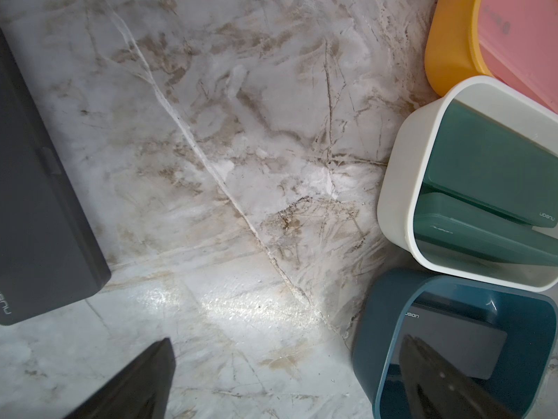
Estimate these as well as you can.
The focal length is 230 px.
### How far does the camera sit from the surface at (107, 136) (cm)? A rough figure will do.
20 centimeters

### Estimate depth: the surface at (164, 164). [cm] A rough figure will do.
21 centimeters

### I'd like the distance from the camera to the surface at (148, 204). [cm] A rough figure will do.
21 centimeters

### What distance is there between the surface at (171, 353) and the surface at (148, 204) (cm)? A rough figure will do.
15 centimeters

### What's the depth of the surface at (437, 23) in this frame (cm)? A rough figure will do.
24 centimeters

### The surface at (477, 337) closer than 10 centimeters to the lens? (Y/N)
N

